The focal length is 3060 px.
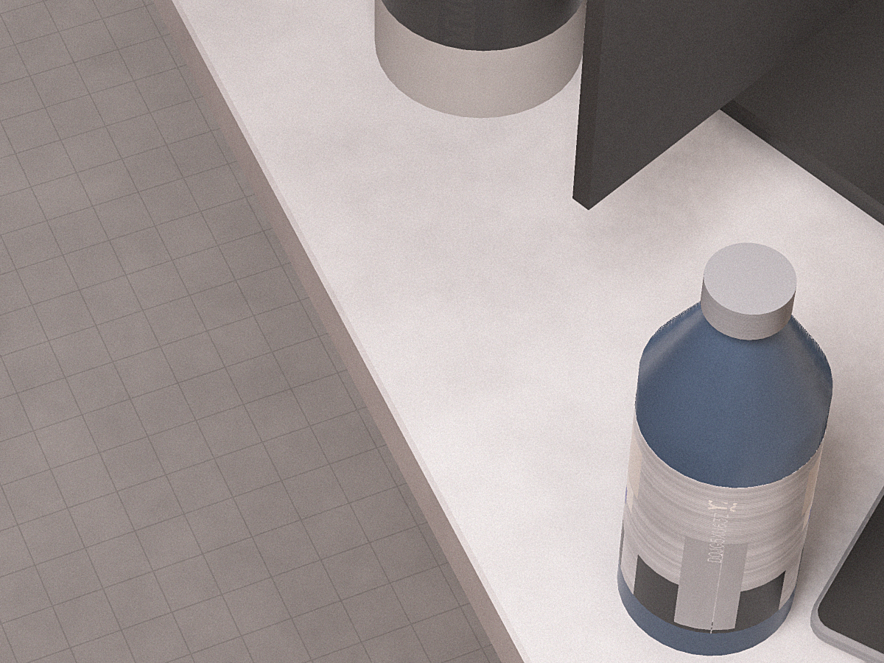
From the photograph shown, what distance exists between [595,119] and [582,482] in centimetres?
15.6

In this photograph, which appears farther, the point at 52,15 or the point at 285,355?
the point at 52,15

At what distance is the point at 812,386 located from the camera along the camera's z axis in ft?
3.315

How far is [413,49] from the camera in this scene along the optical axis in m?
1.244

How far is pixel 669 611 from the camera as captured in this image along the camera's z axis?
1.085 m

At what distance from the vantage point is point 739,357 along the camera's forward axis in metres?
0.993

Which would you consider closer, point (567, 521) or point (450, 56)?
point (567, 521)

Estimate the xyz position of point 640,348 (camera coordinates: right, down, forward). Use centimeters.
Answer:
(7.7, 0.7, 118.8)

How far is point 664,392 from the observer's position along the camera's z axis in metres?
1.011

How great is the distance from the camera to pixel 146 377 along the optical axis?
210.1 centimetres

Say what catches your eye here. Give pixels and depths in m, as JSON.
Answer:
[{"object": "bottle", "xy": [723, 460], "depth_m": 1.008}]

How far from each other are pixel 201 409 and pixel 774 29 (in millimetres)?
1014

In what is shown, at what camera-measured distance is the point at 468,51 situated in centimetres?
123.1

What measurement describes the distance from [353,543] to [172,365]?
0.195m

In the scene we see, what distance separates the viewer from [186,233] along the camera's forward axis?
2182 mm

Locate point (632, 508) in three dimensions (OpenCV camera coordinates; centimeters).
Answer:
(6.6, 6.2, 106.8)

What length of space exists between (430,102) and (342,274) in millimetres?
96

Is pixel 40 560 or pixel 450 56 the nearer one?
pixel 450 56
